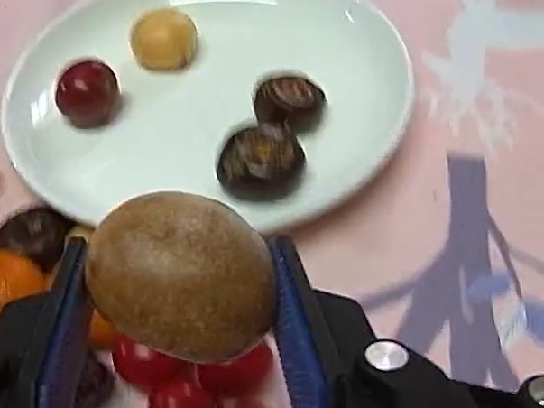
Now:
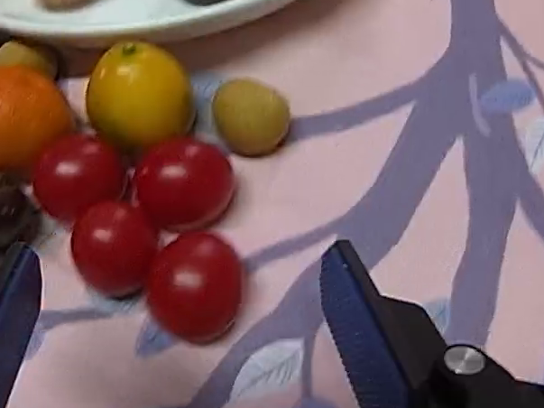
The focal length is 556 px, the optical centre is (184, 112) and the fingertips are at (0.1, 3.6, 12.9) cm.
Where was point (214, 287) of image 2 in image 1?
out of view
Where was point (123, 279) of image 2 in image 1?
out of view
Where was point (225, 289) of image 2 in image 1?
out of view
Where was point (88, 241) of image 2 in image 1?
[161, 406]
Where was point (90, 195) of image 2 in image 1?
[162, 371]
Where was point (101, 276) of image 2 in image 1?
out of view
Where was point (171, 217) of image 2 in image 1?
[224, 389]
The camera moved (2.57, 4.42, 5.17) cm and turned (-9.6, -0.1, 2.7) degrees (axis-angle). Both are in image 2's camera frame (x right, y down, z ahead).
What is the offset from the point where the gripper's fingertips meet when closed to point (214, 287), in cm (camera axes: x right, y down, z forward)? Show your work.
Match in image 1: out of view, so can't triangulate
Depth by eye ~ 14.9 cm
Right of the camera ~ 0.9 cm
Down from the camera ~ 4.9 cm
From the fingertips = (right, down, depth) - fingertips = (0.9, 4.9, 14.9) - (0.1, 3.6, 12.9) = (0.8, 1.3, 2.0) cm
Would closing now pinch that exact spot? no
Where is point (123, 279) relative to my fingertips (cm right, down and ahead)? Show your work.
Match in image 1: out of view, so can't triangulate
Depth by eye ~ 16.2 cm
Right of the camera = (x - centre x) * depth / focal length = (123 - 184) * 16.2 / 556 = -1.8 cm
Down from the camera = (y - centre y) * depth / focal length = (279 - 112) * 16.2 / 556 = 4.9 cm
From the fingertips = (right, down, depth) - fingertips = (-1.8, 4.9, 16.2) - (0.1, 3.6, 12.9) = (-1.9, 1.3, 3.3) cm
Would closing now pinch that exact spot? no
